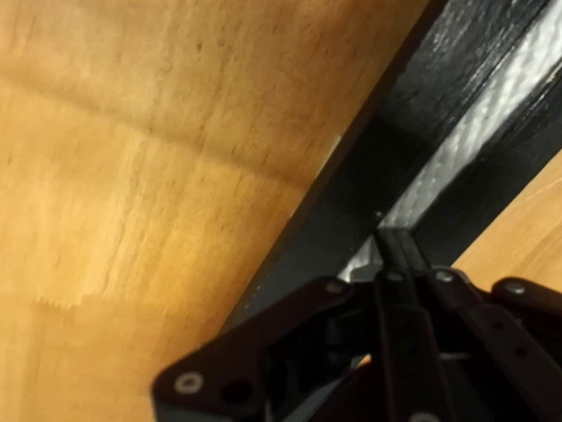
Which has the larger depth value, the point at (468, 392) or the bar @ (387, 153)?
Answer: The bar @ (387, 153) is deeper.
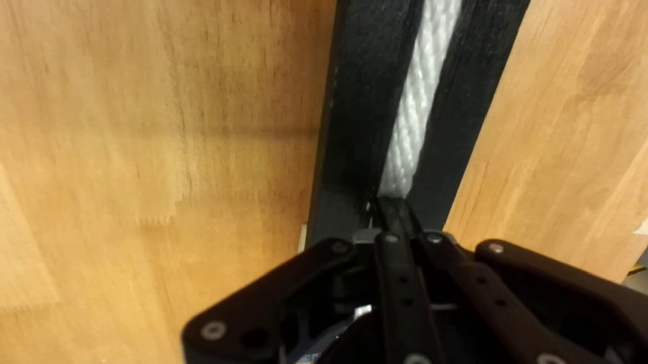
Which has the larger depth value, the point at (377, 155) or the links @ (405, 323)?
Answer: The point at (377, 155) is deeper.
